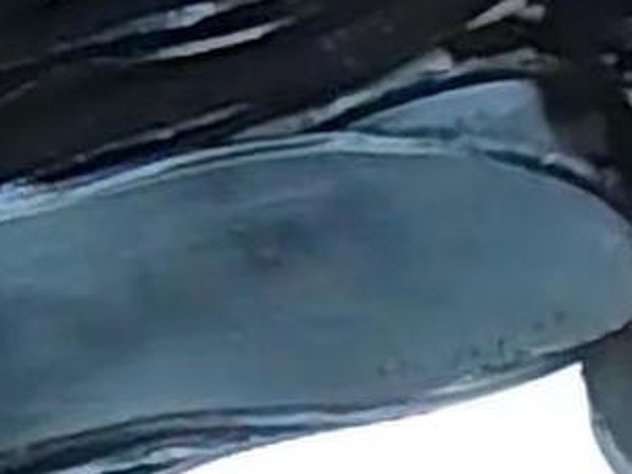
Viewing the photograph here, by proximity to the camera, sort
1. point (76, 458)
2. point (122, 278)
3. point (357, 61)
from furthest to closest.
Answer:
1. point (357, 61)
2. point (122, 278)
3. point (76, 458)

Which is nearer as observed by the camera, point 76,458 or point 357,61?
point 76,458

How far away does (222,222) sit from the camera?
19.67 inches

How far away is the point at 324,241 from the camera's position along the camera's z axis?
501 millimetres

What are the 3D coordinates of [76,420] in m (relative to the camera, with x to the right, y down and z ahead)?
(-0.067, 0.051, 0.435)

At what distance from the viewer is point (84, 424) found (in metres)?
0.435

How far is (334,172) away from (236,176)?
3.3 centimetres

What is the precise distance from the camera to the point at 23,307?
0.466 meters

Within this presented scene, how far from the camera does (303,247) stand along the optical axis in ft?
1.633

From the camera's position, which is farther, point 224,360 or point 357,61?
point 357,61

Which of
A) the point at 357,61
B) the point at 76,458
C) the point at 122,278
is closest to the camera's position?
the point at 76,458

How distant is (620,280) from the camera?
0.478m

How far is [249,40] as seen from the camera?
52.7 centimetres

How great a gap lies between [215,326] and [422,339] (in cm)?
6.1

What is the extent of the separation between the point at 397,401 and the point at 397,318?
30 mm

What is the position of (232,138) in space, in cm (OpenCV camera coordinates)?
(-2.8, -3.3, 52.7)

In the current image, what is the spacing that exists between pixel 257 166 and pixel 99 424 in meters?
0.120

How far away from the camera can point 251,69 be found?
0.531m

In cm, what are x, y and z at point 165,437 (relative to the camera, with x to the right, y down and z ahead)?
(-4.2, 5.7, 44.3)

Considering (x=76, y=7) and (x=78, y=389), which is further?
(x=76, y=7)

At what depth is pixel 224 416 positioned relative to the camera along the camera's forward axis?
1.453 ft

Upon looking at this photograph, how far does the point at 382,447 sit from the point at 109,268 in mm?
100

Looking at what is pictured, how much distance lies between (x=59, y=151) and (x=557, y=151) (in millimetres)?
162
